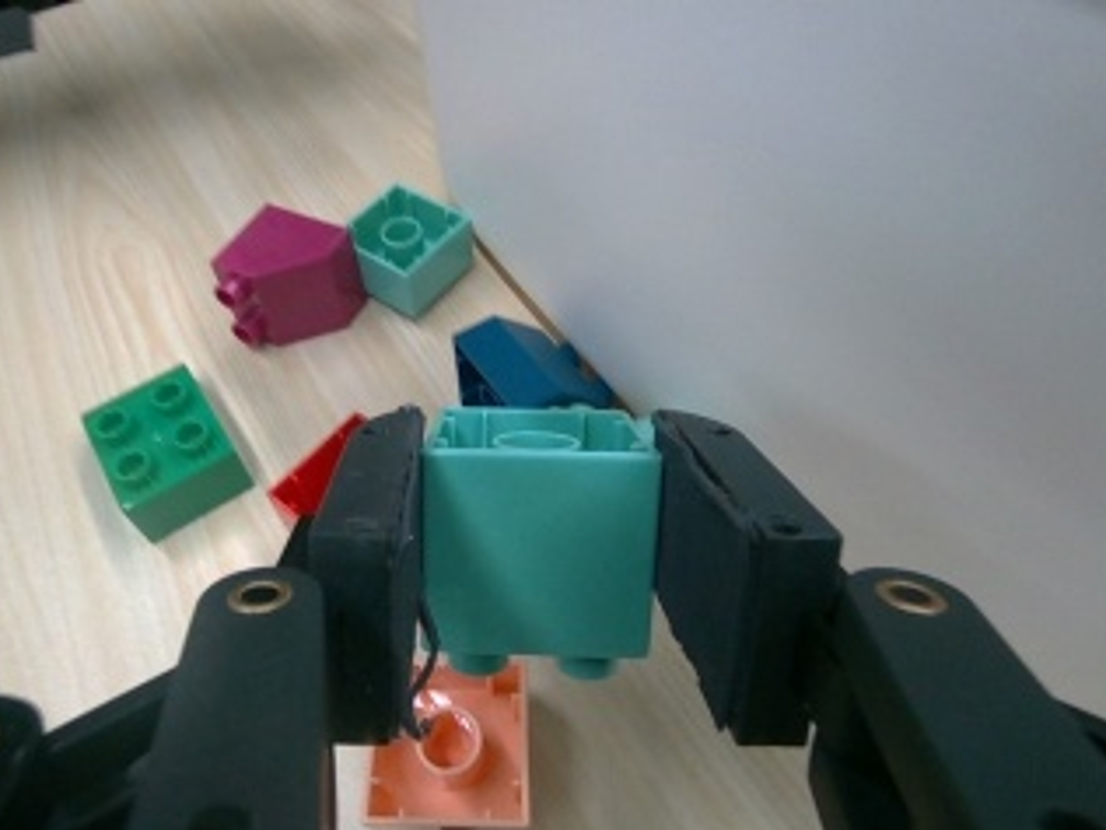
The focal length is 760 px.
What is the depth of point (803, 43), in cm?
9.7
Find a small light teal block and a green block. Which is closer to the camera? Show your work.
Small light teal block: pixel (411, 250), depth ≈ 23.7 cm
Green block: pixel (166, 450), depth ≈ 20.0 cm
Comparison: 20.0 < 23.7
Closer: green block
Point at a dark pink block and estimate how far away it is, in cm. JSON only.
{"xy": [288, 274], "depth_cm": 22.1}
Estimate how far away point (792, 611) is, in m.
0.073
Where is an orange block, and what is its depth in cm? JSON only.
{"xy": [453, 772], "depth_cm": 14.4}
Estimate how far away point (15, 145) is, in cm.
31.8
